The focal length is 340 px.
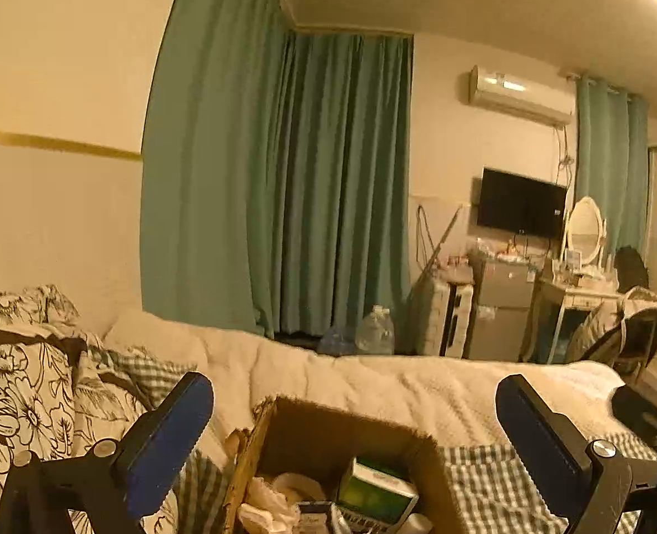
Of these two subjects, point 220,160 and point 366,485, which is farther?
point 220,160

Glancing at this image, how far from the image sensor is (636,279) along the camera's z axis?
74.87 inches

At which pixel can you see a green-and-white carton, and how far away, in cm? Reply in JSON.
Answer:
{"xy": [375, 494], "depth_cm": 33.4}

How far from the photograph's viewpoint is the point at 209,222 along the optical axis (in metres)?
1.438

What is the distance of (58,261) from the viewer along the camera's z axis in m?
0.562

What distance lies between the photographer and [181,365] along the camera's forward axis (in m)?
0.612

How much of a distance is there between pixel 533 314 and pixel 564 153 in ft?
4.279

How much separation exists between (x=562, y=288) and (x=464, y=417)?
1.897 m

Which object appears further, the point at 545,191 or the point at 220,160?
the point at 545,191

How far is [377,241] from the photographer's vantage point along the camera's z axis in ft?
7.887

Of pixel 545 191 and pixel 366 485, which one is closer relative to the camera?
pixel 366 485

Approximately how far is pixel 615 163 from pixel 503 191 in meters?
1.154

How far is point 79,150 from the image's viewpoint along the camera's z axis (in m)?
0.587

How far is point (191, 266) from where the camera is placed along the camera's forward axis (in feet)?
4.211

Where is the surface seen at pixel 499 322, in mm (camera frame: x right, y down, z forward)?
(1109, 358, 2007)

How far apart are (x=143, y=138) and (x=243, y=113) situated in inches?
33.95

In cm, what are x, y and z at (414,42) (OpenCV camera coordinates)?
(62.4, -173.7, 216.5)

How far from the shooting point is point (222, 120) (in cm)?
139.9
